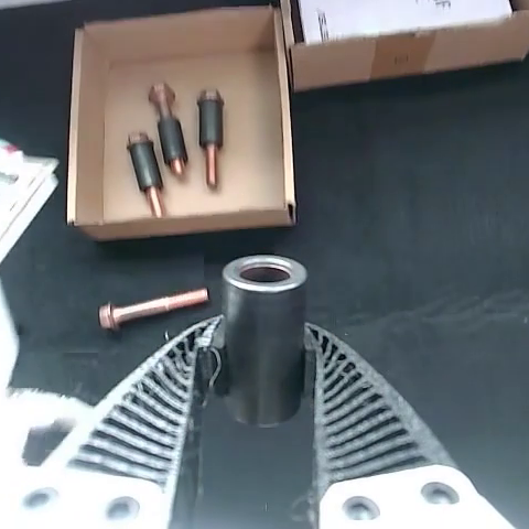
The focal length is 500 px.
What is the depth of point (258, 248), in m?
0.370
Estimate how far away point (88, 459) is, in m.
0.083
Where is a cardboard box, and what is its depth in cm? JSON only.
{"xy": [186, 224], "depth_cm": 35.3}
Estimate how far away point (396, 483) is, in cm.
7.8
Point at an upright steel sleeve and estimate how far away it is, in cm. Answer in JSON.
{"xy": [262, 319], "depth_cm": 11.0}
